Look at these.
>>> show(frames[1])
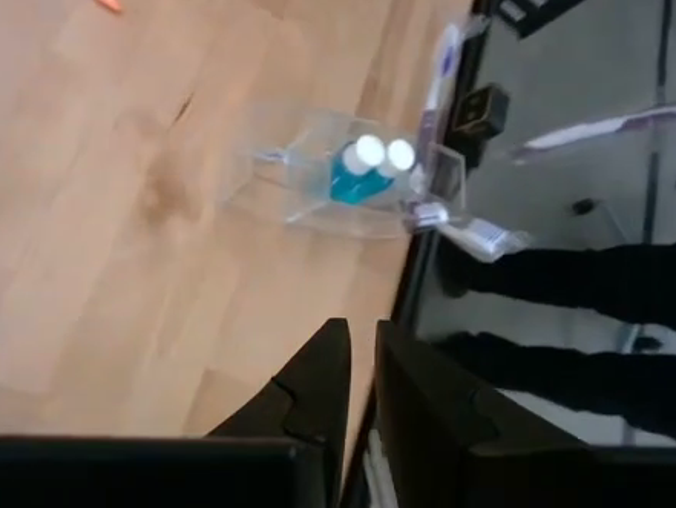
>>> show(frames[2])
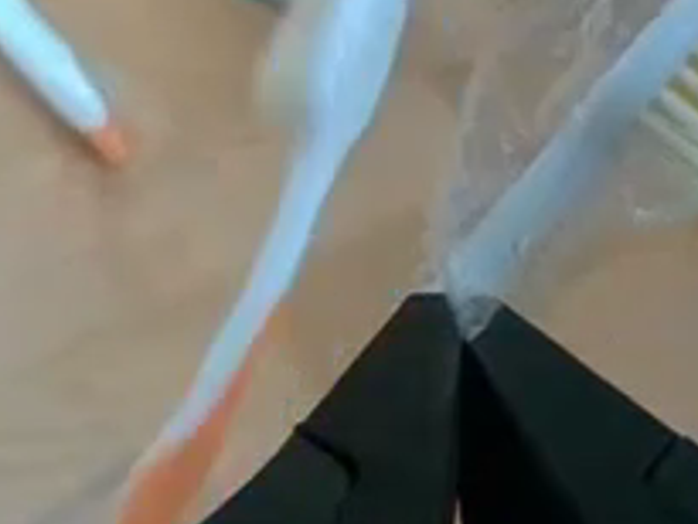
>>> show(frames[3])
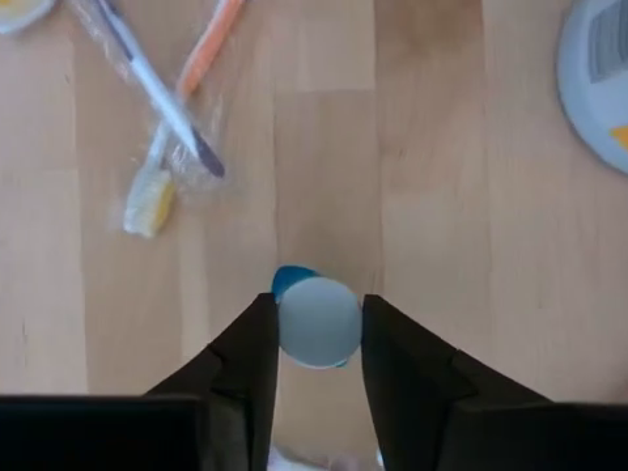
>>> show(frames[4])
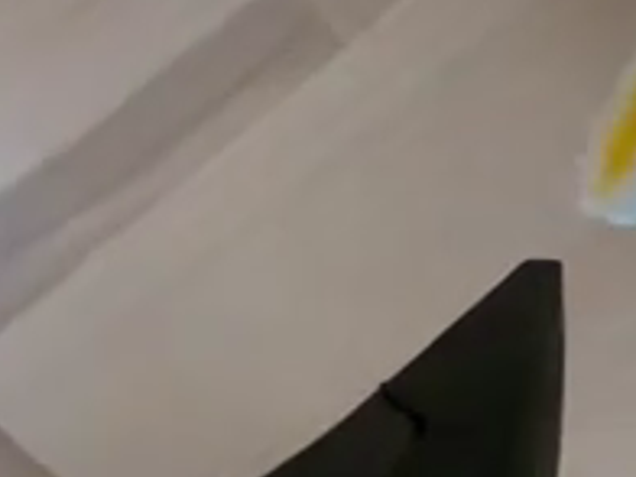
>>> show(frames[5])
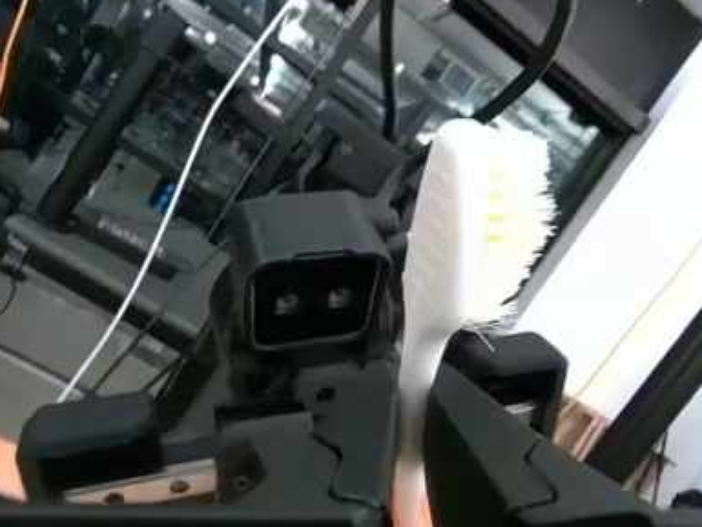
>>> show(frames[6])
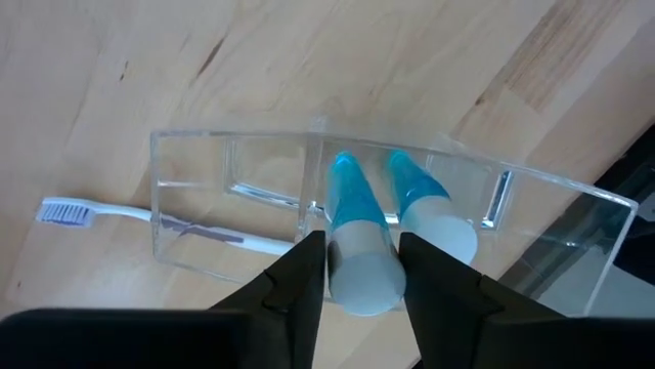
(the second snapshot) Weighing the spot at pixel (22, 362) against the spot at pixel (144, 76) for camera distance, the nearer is the spot at pixel (22, 362).
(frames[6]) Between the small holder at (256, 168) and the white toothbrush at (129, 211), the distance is 8.6 centimeters.
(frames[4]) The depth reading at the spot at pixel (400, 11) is 14.4 centimeters.
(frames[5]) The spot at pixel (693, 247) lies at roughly 301.1 centimeters from the camera.
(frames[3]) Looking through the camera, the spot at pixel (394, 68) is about 18.6 centimeters away.
